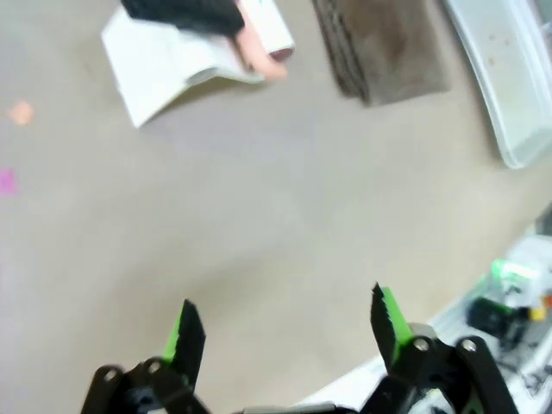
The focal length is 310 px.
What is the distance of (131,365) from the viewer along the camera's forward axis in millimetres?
264

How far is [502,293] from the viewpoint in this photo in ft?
2.052

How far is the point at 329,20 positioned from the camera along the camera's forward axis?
279mm

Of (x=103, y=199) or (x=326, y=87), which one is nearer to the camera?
(x=103, y=199)

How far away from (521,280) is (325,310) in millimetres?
612

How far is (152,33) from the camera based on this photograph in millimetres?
188

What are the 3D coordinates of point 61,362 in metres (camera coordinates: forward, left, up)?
(0.238, 0.224, -0.142)

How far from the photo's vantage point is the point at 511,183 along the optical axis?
418 mm

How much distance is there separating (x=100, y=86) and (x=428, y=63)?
37.2 cm

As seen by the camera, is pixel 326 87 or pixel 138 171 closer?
pixel 138 171

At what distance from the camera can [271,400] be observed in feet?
1.049

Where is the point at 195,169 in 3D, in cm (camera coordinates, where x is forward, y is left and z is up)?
(26.5, 7.7, 4.7)

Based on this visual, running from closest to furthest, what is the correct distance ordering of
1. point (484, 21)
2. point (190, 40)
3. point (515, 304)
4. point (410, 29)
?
point (190, 40) → point (410, 29) → point (484, 21) → point (515, 304)

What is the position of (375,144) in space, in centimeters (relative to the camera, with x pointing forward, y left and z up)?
(32.0, -10.1, 8.5)

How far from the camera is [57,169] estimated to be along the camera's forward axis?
0.224 meters

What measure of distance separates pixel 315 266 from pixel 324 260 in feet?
0.040

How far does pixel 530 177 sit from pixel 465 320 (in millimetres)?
373

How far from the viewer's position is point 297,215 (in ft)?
0.987

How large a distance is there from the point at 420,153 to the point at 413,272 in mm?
147

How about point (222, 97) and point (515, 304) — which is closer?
point (222, 97)

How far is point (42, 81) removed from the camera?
0.207m

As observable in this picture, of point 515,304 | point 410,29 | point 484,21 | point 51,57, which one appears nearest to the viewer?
point 51,57

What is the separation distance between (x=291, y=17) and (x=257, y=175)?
17.1cm
